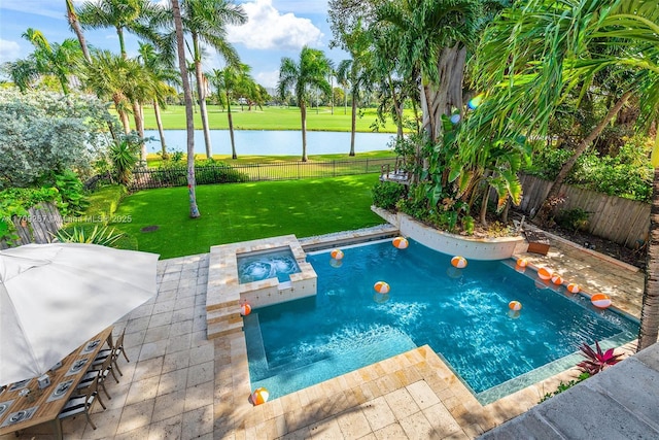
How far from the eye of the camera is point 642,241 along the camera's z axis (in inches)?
372

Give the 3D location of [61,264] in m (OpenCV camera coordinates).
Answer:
(-3.92, 0.65, 4.14)

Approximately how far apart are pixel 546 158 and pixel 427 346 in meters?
11.8

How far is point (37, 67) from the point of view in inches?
681

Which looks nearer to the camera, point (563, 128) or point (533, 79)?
point (533, 79)

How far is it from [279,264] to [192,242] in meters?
3.61

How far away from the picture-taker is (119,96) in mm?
17453

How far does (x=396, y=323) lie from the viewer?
7.36m

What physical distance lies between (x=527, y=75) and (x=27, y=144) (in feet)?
47.8

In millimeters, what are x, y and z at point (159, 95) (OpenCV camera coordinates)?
(-12942, -9462, 21484)

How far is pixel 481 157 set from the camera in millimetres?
9109

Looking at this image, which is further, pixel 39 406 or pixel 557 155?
pixel 557 155

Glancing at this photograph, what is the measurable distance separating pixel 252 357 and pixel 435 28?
10723 mm

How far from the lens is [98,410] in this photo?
15.5 feet

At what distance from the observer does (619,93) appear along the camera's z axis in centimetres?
984

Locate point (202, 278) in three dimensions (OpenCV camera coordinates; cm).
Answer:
(-371, 171, 826)

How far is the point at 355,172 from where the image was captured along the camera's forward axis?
21.0 meters

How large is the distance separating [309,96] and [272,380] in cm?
2195

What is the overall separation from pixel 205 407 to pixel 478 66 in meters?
7.04

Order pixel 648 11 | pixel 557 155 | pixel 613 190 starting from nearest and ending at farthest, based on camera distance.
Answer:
pixel 648 11
pixel 613 190
pixel 557 155

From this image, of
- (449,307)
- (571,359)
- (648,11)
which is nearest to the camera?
(648,11)

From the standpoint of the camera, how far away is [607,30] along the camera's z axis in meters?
3.73

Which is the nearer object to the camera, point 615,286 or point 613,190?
point 615,286
